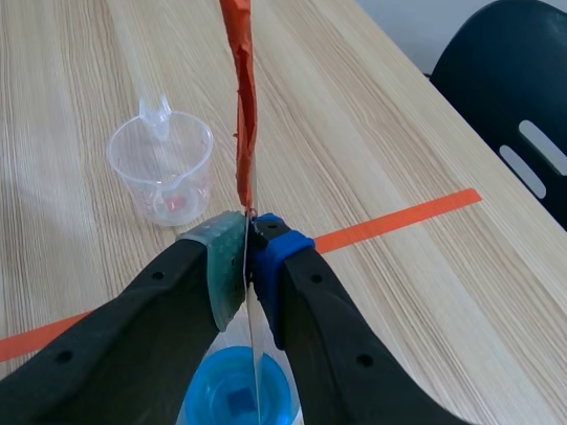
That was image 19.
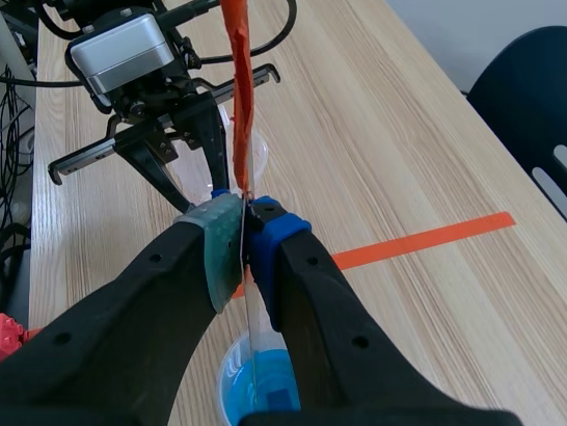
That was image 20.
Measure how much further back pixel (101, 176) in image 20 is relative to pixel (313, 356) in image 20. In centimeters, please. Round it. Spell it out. forty-one centimetres
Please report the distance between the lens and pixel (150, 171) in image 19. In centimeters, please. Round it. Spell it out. forty-five centimetres
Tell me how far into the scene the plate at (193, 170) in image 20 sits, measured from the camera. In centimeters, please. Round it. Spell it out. forty-seven centimetres
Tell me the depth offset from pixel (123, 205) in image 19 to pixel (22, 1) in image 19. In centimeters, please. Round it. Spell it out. twenty centimetres
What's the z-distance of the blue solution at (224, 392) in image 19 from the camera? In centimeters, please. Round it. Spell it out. thirty-three centimetres
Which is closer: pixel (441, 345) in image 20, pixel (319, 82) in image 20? pixel (441, 345) in image 20
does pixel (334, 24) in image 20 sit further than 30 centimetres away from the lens yes
